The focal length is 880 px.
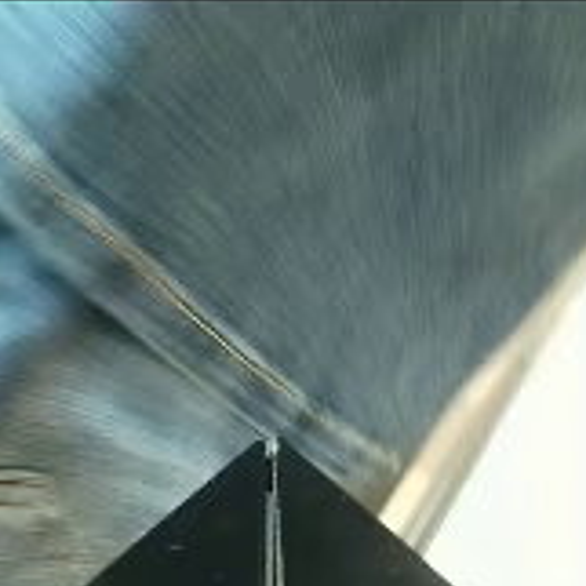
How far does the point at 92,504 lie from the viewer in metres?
0.282

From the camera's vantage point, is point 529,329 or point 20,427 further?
point 529,329

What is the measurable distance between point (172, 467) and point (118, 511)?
0.023 meters

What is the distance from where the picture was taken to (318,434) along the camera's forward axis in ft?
1.061

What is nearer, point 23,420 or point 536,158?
point 23,420

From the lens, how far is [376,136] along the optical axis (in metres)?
0.330

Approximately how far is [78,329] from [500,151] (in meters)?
0.188

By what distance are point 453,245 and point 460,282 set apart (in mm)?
15

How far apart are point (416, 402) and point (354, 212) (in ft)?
0.261

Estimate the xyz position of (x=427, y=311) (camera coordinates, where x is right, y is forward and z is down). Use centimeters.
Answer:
(5.3, 34.7, 0.7)

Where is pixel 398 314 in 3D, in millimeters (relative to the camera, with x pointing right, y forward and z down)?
(41, 340, 8)

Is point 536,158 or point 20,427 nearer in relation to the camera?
point 20,427

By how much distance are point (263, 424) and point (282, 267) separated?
0.056m

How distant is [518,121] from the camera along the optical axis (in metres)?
0.366

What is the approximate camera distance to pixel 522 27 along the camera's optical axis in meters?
0.364

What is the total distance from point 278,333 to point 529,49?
0.535 ft

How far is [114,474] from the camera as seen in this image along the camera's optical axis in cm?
28.5

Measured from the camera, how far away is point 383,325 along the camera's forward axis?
1.105 feet

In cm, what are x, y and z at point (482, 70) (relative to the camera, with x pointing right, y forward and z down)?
(7.5, 35.4, -8.8)

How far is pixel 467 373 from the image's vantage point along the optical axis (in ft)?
1.177

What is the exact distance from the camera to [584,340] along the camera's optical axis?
0.391 metres
